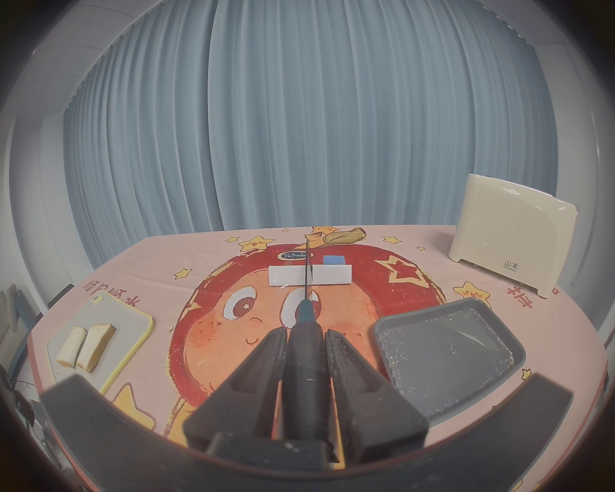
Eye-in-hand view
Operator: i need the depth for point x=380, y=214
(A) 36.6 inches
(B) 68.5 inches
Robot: (A)
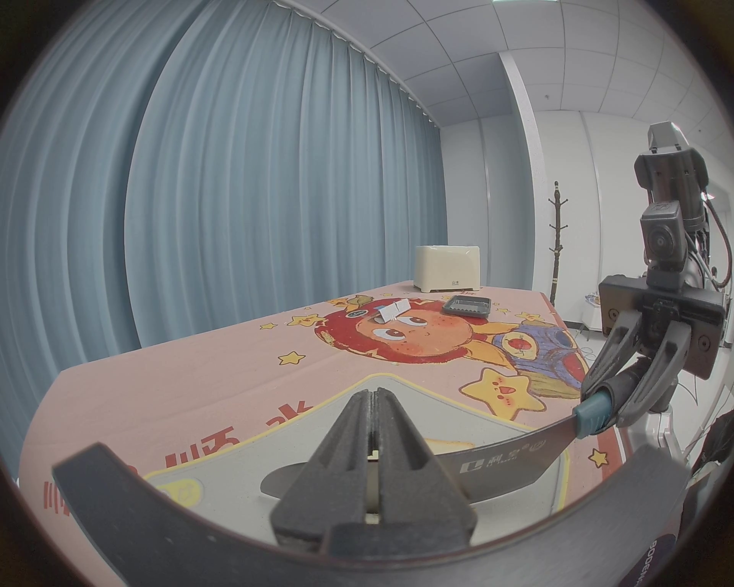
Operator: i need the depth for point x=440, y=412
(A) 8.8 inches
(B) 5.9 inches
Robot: (B)
